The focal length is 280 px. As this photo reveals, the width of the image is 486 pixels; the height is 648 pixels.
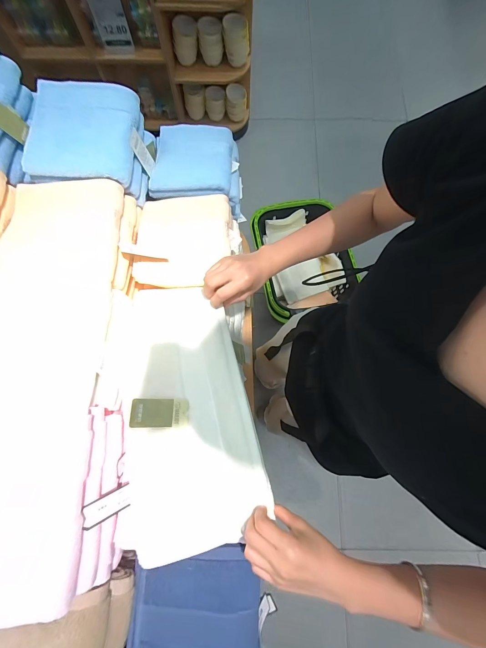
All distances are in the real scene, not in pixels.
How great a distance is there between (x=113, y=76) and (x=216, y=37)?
0.542 meters

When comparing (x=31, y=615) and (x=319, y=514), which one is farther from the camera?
(x=319, y=514)

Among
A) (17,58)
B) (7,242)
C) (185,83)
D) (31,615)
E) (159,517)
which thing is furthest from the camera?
(185,83)

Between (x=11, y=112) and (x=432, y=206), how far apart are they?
24.38 inches

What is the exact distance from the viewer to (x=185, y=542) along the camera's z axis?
34.5 centimetres

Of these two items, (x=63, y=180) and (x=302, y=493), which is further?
(x=302, y=493)

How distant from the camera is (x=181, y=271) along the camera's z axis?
1.639ft

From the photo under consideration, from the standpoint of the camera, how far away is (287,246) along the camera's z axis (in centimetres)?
44.5

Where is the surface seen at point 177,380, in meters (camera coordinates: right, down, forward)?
(-0.098, 0.084, 0.419)

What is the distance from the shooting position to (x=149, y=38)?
1.323 m

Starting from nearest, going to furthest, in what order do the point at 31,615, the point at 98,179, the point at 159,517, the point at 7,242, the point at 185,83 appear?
the point at 31,615 < the point at 159,517 < the point at 7,242 < the point at 98,179 < the point at 185,83

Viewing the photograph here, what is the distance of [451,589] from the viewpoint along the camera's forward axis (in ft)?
1.045

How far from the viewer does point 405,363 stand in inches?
8.96

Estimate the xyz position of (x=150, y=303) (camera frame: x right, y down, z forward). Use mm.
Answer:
(-169, -37, 512)

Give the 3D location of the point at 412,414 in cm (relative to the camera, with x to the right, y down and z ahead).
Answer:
(13.3, 7.1, 22.0)

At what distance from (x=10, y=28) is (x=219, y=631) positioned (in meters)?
1.986

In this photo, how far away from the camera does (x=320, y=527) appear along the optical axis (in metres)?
1.305

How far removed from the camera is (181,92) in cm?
149.2

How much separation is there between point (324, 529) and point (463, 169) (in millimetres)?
1536

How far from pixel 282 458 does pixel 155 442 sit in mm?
1141

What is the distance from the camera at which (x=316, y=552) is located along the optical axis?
0.322 meters

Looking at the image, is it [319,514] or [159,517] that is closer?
[159,517]

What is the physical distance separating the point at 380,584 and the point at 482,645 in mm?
98
